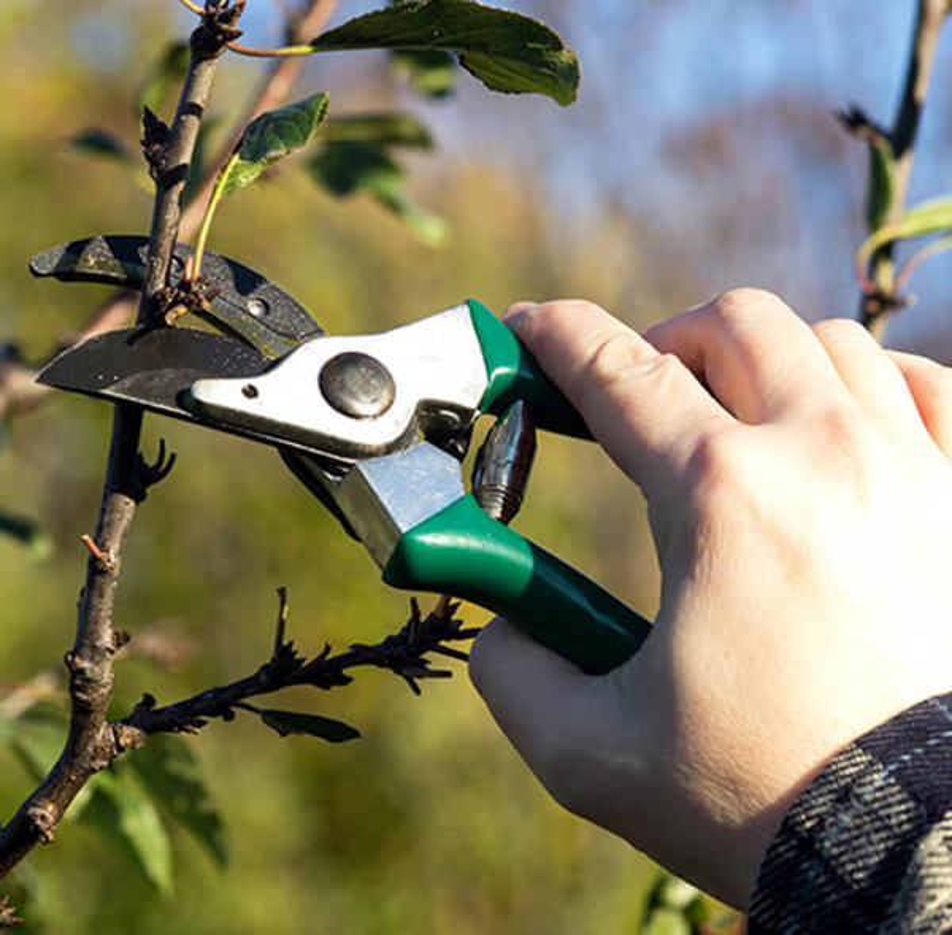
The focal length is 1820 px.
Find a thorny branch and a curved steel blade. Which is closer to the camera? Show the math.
Thorny branch: at (305, 672), depth ≈ 42.1 cm
Curved steel blade: at (227, 311), depth ≈ 47.3 cm
Comparison: 42.1 < 47.3
Closer: thorny branch
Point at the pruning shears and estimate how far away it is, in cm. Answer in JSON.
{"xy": [359, 427], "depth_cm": 46.3}
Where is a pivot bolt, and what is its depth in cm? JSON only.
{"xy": [357, 384], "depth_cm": 46.7}
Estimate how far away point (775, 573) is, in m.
0.401
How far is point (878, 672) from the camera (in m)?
0.398
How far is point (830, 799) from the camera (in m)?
0.383
